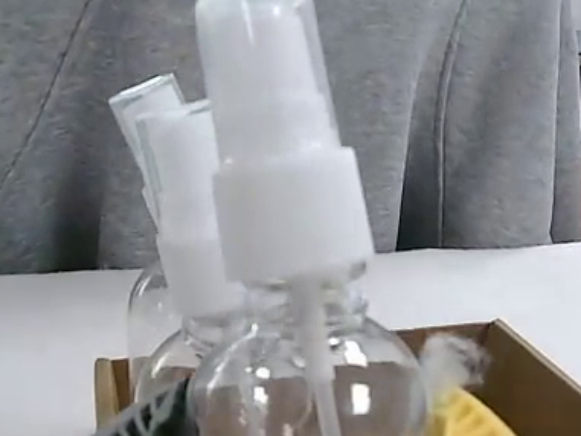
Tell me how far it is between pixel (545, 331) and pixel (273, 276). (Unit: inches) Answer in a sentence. That's roughly 13.2 inches.
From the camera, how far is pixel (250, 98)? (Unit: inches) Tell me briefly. Looks like 3.7 inches.
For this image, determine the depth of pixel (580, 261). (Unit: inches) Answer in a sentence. I'd say 18.9 inches.
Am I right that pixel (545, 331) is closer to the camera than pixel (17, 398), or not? nope
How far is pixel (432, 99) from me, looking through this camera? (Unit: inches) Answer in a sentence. Pixel (432, 99) sits about 18.7 inches away.
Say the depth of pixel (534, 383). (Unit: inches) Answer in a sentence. Its depth is about 9.9 inches.
